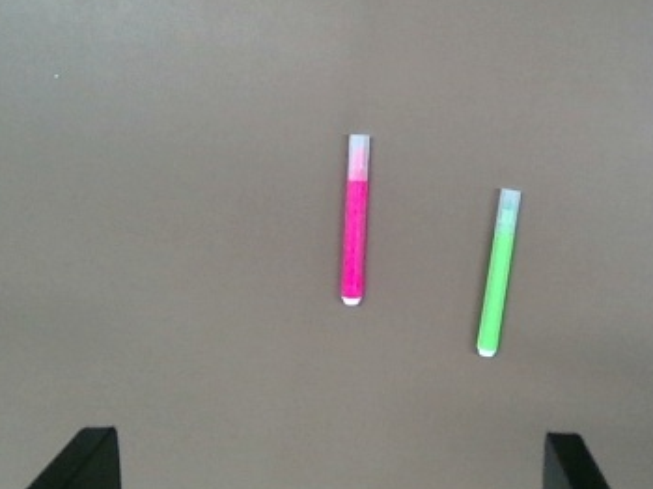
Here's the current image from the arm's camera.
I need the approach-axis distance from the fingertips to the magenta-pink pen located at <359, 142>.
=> ~402 millimetres
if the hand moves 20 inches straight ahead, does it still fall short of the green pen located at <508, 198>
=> No
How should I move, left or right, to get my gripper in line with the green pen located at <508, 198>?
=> Right
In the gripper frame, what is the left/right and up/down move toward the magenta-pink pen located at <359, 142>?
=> Left 7 millimetres / up 48 millimetres
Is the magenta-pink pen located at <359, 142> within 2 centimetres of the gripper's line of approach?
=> No
